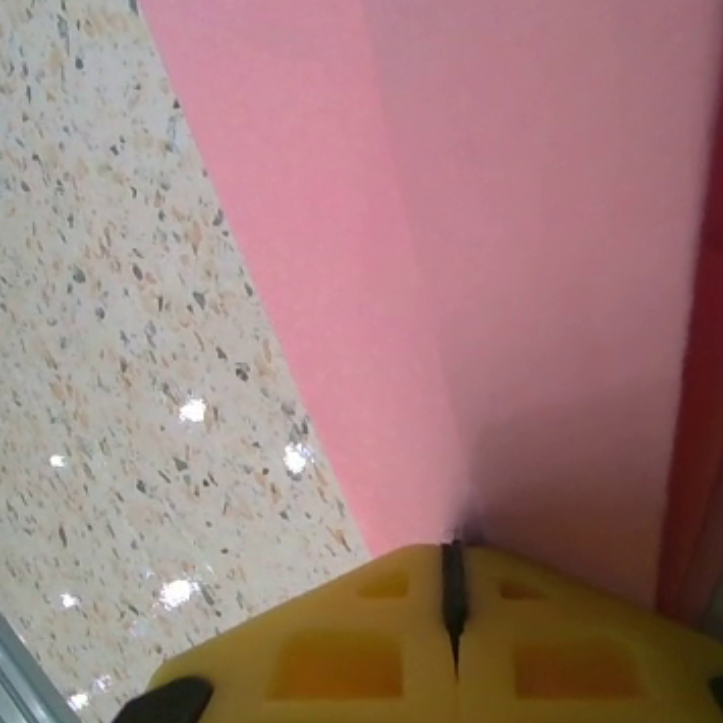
Point to the paper.
(487,165)
